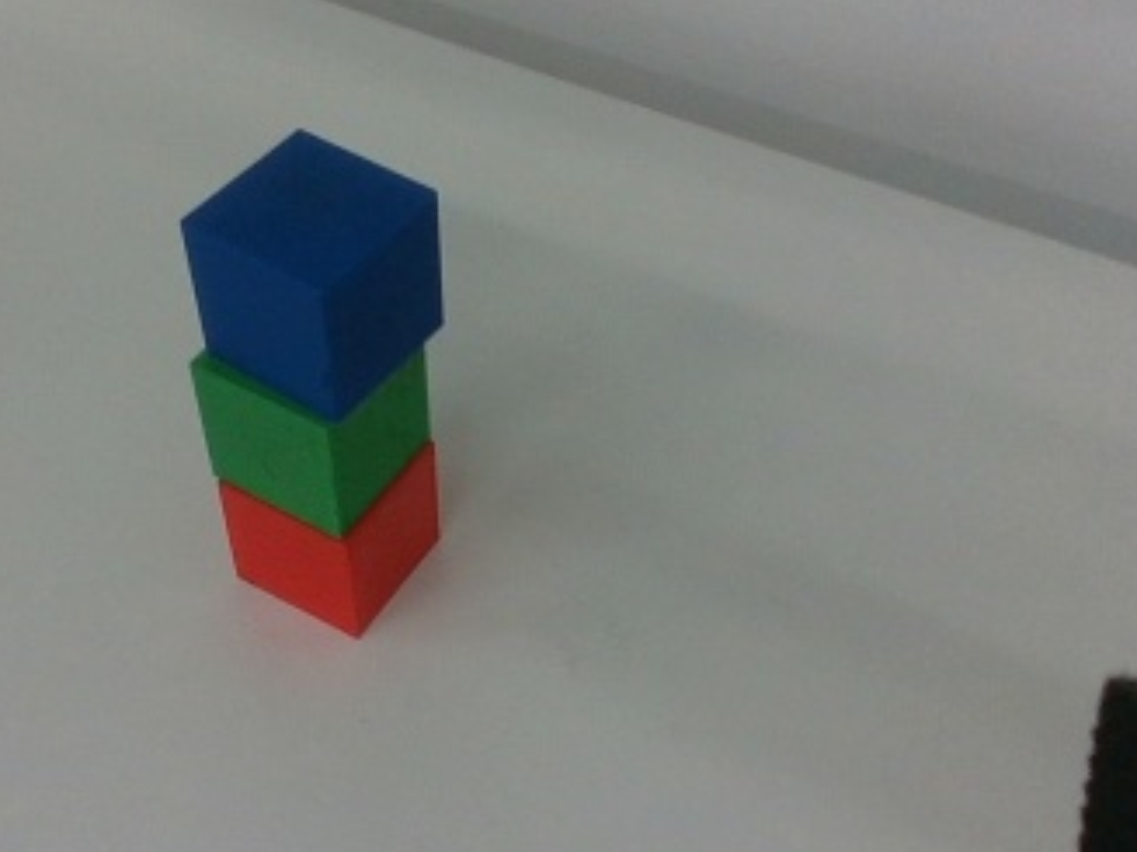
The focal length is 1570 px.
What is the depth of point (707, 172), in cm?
66.9
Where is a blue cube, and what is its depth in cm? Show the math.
Pixel: (311, 241)
Opposite edges: (216, 357), (420, 184)
Size in pixels = sqrt((420 - 216)**2 + (357 - 184)**2) = 267 px
Actual size ~ 7.6 cm
Depth = focal length * actual size / size in pixels = 1570 * 7.6 / 267 = 44.7 cm
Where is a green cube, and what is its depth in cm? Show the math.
Pixel: (304, 460)
Opposite edges: (206, 443), (422, 443)
Size in pixels = 422 - 206 = 216 px
Actual size ~ 6.5 cm
Depth = focal length * actual size / size in pixels = 1570 * 6.5 / 216 = 47.2 cm
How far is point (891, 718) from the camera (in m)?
0.485
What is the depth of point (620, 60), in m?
0.763
